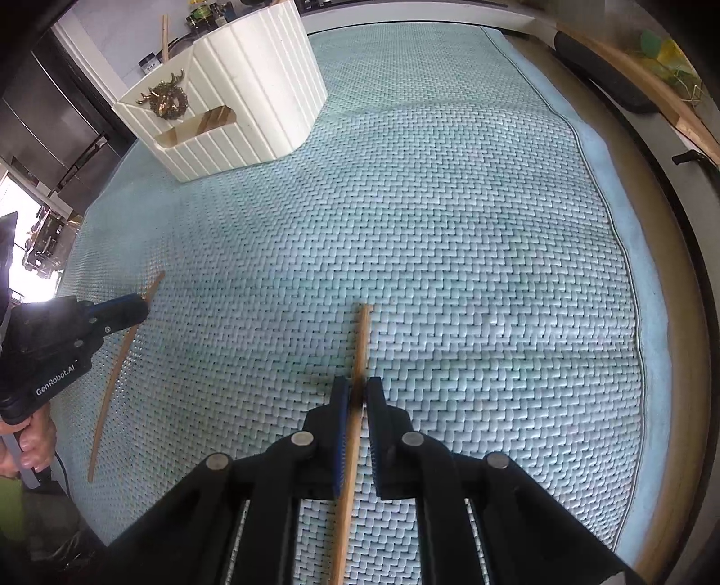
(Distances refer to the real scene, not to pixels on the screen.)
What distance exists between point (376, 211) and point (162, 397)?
0.20m

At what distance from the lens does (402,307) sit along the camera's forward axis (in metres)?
0.15

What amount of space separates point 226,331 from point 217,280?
4.1cm

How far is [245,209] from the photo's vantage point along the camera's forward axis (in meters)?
0.20

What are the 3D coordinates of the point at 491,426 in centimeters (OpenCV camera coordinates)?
(6.7, 5.7, 11.7)

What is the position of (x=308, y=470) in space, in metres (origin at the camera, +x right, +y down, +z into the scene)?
(-0.013, 0.045, 0.067)

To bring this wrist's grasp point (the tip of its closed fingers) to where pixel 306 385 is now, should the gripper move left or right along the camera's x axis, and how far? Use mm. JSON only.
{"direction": "left", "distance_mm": 28}

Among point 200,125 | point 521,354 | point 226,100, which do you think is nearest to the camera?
point 521,354

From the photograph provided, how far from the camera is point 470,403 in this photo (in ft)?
0.40

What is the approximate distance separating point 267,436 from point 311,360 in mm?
51

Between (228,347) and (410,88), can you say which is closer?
(228,347)

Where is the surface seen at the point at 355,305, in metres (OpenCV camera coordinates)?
(0.000, -0.003, 0.153)

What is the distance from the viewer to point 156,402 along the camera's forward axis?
0.523 feet

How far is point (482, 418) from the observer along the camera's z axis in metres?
0.12

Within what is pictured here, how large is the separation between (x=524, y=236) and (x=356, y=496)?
17.7 centimetres

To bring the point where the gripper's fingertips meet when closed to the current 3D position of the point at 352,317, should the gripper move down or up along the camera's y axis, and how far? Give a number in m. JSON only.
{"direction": "up", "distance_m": 0.033}

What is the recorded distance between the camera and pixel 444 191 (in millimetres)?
166

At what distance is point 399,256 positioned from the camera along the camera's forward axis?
0.516 feet

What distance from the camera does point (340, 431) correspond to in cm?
8.4

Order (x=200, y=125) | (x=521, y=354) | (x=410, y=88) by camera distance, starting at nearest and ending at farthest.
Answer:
(x=521, y=354) → (x=200, y=125) → (x=410, y=88)

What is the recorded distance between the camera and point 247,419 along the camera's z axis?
0.14 metres

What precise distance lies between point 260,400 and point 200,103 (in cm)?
22.3

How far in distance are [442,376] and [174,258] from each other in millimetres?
225

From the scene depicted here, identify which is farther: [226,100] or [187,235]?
[187,235]

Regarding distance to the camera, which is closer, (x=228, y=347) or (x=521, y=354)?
(x=521, y=354)

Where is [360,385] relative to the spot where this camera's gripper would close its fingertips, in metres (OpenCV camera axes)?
(0.001, 0.001, 0.006)

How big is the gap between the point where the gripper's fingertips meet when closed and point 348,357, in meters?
0.02
